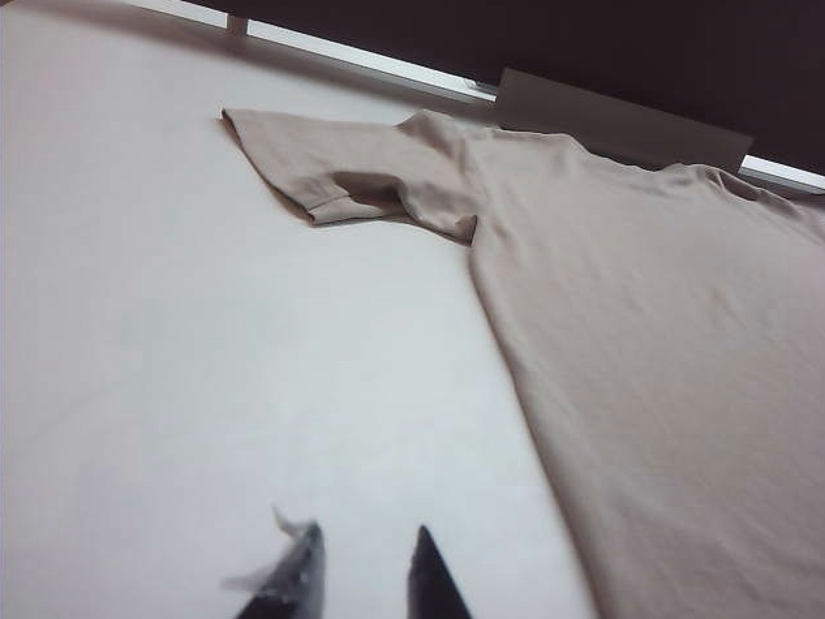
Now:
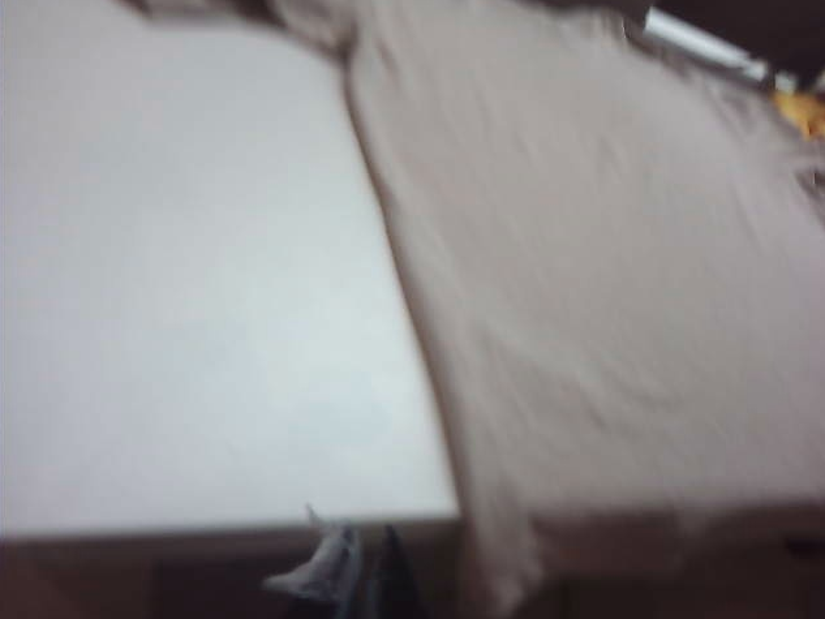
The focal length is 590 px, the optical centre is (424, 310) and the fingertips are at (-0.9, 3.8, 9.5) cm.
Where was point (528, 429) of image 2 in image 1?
[678, 600]
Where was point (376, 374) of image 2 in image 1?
[522, 540]
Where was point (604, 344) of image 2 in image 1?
[745, 506]
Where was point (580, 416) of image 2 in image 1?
[730, 585]
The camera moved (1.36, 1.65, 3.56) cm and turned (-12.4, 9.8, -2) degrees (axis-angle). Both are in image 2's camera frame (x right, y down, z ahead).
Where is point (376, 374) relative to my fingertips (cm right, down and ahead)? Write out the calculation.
Match in image 1: (522, 540)
Lens distortion: small
With the camera's turn undone = (522, 540) rotated by (12.4, -9.8, 2) degrees = (412, 402)
Shift in x = 412 - 376 = 36 px
Pixels from centre = 412 - 424 = -12 px
Depth = (focal length * move right - pixels from centre * move ahead) / shift = (590 * 1.36 - (-12) * 3.56) / 36 = (802.4 - (-42.72)) / 36 = 845.12 / 36 = 23.5 cm
Right of the camera = (x - centre x) * depth / focal length = (376 - 424) * 23.5 / 590 = -1.9 cm
Down from the camera = (y - centre y) * depth / focal length = (374 - 310) * 23.5 / 590 = 2.5 cm
Offset = (right, down, depth) - fingertips = (-1.9, 2.5, 23.5) - (-0.9, 3.8, 9.5) = (-1.0, -1.3, 14.0) cm
Is that point where the fingertips would close? no
